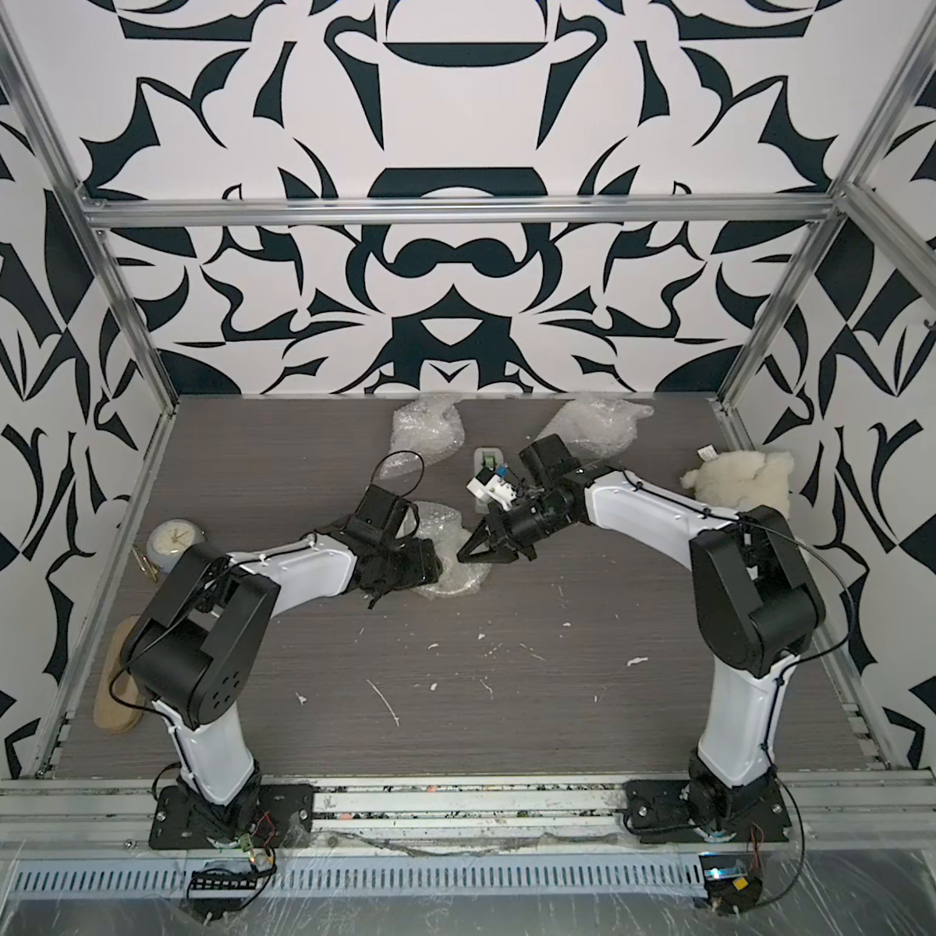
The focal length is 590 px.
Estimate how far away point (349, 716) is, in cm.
83.7
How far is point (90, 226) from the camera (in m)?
0.95
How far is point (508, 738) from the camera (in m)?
0.82
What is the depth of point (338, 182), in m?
0.93
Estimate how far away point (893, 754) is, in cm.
84.7
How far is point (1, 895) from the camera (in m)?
0.70
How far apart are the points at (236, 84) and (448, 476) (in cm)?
68.7
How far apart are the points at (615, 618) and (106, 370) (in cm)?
96.8
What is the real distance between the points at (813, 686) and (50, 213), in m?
1.34
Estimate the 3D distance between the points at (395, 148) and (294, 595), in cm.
67.9
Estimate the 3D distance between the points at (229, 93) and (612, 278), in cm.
68.6
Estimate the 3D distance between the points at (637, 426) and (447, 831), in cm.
74.0
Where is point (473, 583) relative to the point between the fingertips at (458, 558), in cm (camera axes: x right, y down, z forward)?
2.5, 3.9, 1.5
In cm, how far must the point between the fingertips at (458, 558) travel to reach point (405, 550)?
8.0
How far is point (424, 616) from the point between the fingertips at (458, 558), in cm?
11.9
